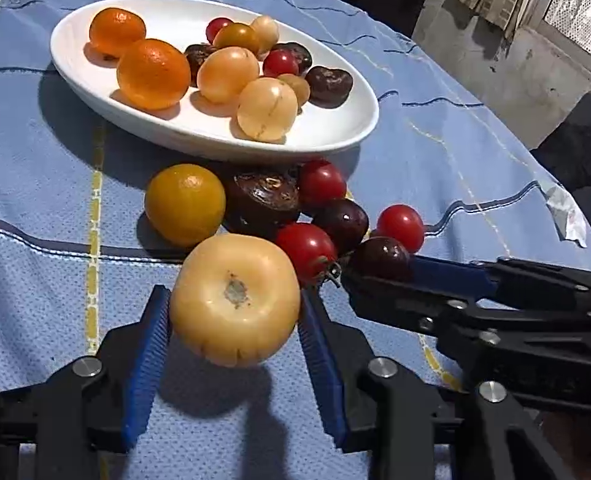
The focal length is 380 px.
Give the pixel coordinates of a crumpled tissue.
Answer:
(567, 210)

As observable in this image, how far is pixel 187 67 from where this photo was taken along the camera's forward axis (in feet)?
0.673

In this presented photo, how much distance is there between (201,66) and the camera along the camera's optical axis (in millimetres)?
221

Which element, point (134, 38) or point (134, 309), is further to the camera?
point (134, 38)

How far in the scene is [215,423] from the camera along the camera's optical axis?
0.126m

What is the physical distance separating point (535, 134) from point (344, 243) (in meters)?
1.504

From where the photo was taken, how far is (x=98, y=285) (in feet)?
0.466

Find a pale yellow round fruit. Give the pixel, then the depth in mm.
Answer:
(234, 309), 107 mm

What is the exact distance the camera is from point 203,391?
0.434ft

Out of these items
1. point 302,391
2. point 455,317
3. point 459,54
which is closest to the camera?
point 455,317

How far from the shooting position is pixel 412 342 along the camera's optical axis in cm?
18.5

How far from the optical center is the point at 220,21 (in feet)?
0.963

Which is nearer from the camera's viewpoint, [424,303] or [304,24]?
[424,303]

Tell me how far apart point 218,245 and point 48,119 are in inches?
6.55

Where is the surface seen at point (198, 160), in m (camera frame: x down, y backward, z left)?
(-0.046, -0.212, 0.056)

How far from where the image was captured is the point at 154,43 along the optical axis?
0.190 meters

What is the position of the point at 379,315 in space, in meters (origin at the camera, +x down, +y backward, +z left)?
(0.031, -0.152, -0.035)

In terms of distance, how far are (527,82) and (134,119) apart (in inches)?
63.64
